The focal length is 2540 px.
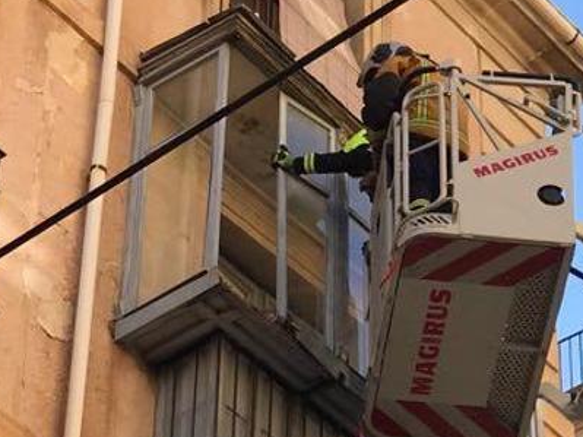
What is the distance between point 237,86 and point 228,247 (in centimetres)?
111

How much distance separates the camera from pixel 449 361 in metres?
15.0

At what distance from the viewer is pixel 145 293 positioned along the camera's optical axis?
15.3m

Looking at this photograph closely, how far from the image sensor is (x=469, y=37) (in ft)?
70.6

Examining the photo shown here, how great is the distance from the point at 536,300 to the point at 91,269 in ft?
8.61

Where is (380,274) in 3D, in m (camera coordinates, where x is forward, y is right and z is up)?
(15.46, 0.54, -0.34)

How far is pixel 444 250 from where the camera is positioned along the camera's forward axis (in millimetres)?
14599

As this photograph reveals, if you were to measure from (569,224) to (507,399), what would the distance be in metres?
1.30

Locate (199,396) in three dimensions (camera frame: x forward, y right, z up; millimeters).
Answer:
(14614, -529, -1025)

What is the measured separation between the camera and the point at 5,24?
623 inches

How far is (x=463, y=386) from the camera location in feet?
49.7

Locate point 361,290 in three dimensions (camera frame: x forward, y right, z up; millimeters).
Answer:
(16125, 445, -454)

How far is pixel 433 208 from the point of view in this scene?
14.7 meters

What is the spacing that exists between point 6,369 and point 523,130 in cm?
807

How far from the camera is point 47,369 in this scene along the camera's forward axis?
14452 millimetres

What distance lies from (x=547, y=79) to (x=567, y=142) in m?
1.13

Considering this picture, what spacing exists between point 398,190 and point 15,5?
9.23 ft

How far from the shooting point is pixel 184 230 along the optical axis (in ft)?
51.2
